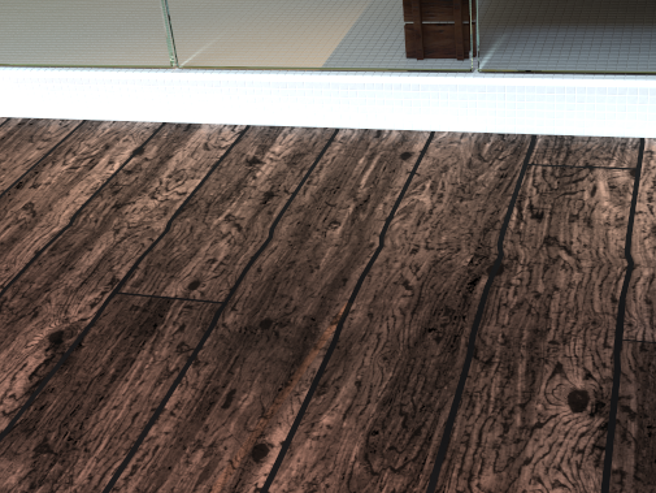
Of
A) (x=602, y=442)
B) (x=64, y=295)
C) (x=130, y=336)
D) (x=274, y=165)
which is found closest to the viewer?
(x=602, y=442)

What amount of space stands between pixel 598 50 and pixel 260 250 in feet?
2.66

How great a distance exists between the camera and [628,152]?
93.2 inches

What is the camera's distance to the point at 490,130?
8.20 feet

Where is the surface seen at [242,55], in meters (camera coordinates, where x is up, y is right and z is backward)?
(0.43, -0.19, -2.58)

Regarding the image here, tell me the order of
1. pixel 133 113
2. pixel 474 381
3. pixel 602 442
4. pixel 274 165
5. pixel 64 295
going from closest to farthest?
pixel 602 442, pixel 474 381, pixel 64 295, pixel 274 165, pixel 133 113

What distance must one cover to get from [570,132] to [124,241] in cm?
96

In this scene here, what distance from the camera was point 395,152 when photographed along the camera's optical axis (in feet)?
8.05

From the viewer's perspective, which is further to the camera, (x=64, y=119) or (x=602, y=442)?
(x=64, y=119)

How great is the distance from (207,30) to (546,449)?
134cm

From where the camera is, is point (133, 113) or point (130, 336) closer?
point (130, 336)

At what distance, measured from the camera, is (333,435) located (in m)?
1.66

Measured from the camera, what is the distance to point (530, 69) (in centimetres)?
243

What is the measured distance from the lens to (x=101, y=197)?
2.38 meters

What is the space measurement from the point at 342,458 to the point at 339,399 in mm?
130

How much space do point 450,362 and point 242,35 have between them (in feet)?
3.49

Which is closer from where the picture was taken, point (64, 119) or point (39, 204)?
point (39, 204)

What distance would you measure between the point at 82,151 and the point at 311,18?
60 centimetres

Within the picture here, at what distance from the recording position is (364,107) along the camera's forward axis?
2.54 m

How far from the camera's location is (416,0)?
2.40 metres

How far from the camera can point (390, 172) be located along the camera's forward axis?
237cm

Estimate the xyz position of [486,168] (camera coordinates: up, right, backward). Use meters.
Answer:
(0.16, 0.32, -2.36)

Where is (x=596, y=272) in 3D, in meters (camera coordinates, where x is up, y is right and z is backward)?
(-0.04, 0.44, -1.99)
